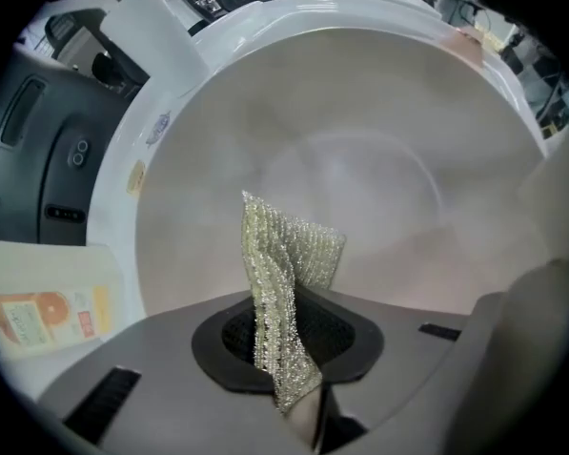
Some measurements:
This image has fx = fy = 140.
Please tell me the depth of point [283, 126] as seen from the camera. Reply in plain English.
Close to 13.3 cm.
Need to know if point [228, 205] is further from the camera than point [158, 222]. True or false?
true
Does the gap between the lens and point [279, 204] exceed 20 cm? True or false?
false
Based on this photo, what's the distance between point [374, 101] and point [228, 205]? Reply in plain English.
Looks like 18.7 cm.
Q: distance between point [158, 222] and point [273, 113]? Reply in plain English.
It comes to 15.1 cm.
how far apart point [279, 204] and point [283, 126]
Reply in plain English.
Close to 8.6 cm.
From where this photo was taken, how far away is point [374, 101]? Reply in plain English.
Around 10.0 cm.
